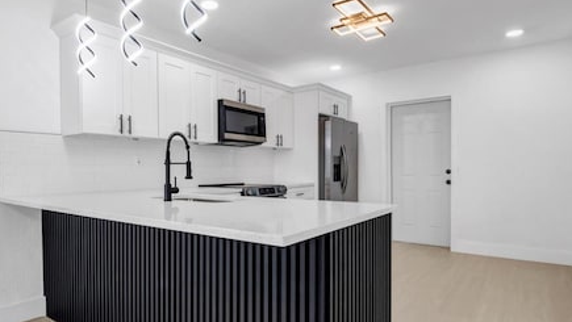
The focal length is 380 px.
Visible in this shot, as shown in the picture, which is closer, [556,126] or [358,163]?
[556,126]

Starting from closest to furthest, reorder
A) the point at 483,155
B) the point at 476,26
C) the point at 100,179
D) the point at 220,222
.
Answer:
the point at 220,222 < the point at 100,179 < the point at 476,26 < the point at 483,155

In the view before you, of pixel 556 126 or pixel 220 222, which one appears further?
pixel 556 126

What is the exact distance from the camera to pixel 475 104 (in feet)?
16.9

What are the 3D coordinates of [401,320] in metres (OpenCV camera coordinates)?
(0.84, 1.18, 2.80)

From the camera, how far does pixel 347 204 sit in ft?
6.57

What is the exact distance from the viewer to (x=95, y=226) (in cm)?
224

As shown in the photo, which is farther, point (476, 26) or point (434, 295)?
point (476, 26)

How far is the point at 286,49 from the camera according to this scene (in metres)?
4.68

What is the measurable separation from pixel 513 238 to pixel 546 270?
1.95 ft

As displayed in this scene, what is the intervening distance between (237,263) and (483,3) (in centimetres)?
336

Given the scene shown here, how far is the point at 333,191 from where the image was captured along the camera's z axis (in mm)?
5025

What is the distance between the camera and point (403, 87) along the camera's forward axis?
5646mm

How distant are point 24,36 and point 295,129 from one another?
3229mm

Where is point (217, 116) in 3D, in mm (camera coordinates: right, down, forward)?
(-741, -471, 4050)

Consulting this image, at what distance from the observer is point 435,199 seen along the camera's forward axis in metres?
5.58

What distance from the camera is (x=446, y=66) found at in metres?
5.34

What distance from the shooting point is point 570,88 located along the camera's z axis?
181 inches

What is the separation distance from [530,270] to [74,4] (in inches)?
205

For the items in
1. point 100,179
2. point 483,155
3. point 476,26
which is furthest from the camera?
point 483,155

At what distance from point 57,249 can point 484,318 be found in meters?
3.18

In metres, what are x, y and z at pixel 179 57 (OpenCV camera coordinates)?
(-1.03, -0.99, 3.63)

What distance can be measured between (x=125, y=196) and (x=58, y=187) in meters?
0.70
